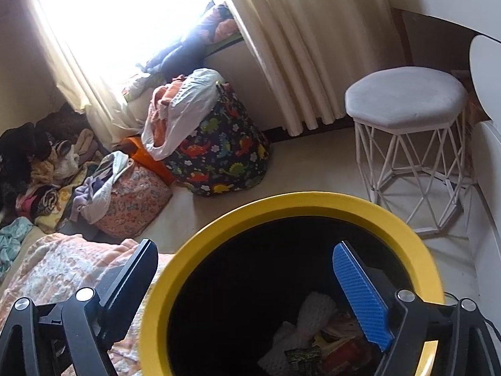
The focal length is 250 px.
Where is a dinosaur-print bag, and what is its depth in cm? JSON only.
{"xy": [223, 156], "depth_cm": 113.9}
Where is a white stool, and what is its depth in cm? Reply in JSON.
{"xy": [403, 102], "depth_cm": 47.0}
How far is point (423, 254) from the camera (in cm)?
15.8
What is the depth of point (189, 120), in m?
1.022
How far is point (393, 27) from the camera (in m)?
0.782
